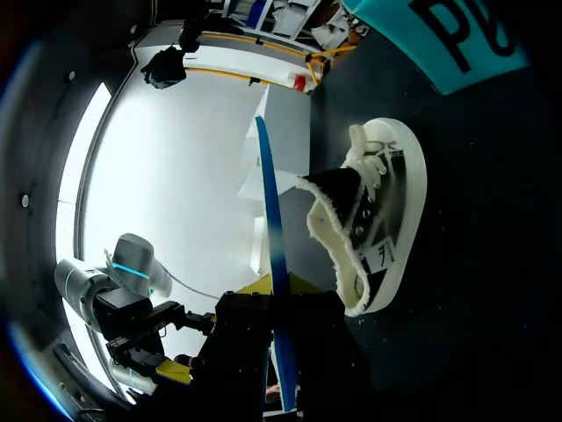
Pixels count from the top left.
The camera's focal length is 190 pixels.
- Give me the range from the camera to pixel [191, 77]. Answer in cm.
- 151.4 centimetres
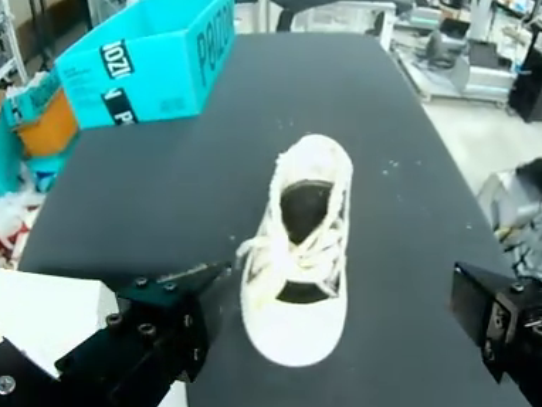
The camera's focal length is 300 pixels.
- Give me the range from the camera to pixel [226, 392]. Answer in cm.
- 23.9 centimetres
